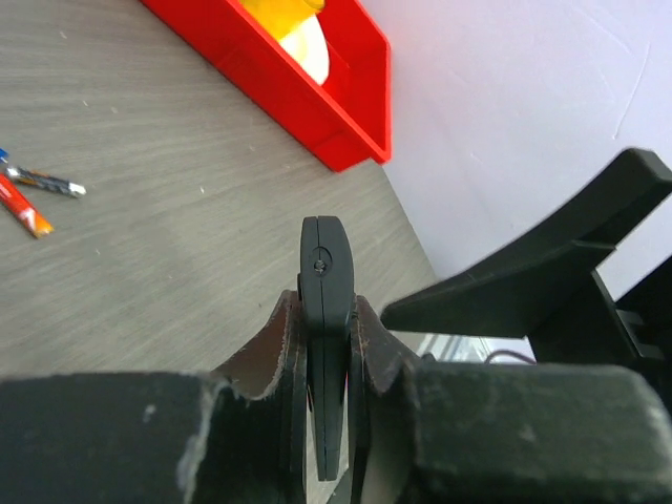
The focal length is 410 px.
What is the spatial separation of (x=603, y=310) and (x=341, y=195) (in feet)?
1.337

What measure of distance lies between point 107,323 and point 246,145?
236mm

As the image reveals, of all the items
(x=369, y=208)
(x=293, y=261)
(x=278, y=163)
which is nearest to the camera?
(x=293, y=261)

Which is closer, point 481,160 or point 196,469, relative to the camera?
point 196,469

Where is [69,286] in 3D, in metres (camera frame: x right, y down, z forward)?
(-0.168, 0.020, 0.256)

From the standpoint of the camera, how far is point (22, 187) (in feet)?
0.835

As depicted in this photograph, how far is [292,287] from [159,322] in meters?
0.146

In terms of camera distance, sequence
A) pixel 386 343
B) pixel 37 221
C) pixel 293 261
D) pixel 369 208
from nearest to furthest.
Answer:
pixel 386 343 < pixel 37 221 < pixel 293 261 < pixel 369 208

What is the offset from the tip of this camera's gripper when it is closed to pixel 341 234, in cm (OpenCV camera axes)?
(0.5, -2.3, -3.9)

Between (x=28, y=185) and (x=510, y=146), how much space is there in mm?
608

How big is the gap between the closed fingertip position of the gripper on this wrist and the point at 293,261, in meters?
0.281

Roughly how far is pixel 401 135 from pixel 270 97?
31.2cm

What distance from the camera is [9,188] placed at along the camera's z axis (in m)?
0.241

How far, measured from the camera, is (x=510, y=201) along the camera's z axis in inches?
25.99

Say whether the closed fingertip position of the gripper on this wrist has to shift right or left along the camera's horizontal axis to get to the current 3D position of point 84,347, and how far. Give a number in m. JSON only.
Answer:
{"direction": "left", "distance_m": 0.152}

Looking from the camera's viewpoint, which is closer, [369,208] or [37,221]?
[37,221]

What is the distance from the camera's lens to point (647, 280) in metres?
0.160

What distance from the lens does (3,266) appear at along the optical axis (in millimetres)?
234

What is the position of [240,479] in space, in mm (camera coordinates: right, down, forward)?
(-11, 26, 48)

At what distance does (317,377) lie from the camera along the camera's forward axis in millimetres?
108

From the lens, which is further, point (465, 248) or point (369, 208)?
point (465, 248)

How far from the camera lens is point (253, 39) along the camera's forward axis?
39.1 centimetres

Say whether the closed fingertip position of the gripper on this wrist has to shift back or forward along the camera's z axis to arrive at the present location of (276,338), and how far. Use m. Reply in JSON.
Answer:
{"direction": "back", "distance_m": 0.051}

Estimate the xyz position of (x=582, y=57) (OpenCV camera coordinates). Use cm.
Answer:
(33.3, -26.8, 55.4)

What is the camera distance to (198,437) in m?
0.032

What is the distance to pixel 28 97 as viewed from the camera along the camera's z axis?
27.6 cm

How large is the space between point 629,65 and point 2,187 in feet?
2.239
